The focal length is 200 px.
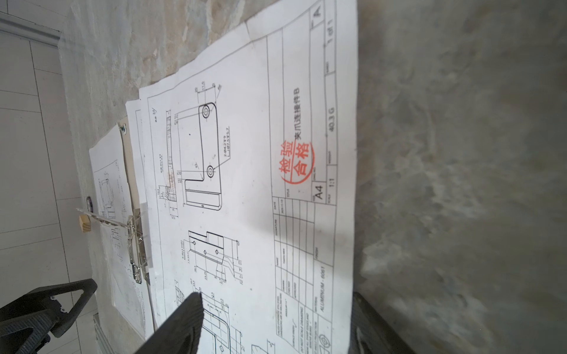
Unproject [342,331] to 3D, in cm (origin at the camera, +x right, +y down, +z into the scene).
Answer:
(3.6, 6.9, 10.3)

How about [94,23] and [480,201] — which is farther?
[94,23]

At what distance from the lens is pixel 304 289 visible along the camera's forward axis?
4.52 inches

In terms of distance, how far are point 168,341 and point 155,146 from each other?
0.635 feet

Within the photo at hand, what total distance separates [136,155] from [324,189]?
247mm

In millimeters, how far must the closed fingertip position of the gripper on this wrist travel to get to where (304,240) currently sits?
34

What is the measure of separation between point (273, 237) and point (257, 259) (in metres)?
0.022

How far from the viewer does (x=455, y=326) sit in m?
0.074

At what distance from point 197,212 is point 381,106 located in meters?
0.152

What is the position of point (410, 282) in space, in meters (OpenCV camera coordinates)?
(0.057, 0.036, 0.082)

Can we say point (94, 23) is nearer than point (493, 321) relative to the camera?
No

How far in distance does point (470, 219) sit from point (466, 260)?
0.046 ft

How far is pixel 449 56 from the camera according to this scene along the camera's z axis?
6.8cm

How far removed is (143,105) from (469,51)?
0.263 metres

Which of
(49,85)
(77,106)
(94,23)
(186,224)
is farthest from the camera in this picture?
(49,85)

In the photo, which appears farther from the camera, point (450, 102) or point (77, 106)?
point (77, 106)

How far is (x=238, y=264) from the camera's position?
14.8 cm

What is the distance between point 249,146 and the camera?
0.419ft

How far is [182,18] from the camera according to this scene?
159mm

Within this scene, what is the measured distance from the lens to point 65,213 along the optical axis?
572 mm

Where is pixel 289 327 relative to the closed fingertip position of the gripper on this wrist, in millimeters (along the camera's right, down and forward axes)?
(11, 30, 30)

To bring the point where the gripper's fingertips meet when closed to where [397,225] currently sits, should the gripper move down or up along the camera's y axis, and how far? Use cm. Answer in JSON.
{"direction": "up", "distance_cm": 3.6}

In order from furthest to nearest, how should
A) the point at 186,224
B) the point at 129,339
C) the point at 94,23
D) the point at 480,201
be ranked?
the point at 129,339
the point at 94,23
the point at 186,224
the point at 480,201

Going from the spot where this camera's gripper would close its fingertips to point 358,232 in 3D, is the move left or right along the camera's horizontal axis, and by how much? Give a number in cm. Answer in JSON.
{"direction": "right", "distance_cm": 4.1}

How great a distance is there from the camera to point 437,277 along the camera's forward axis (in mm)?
76

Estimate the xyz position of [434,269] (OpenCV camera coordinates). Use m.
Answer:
(0.062, 0.029, 0.077)

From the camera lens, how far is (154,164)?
8.58 inches
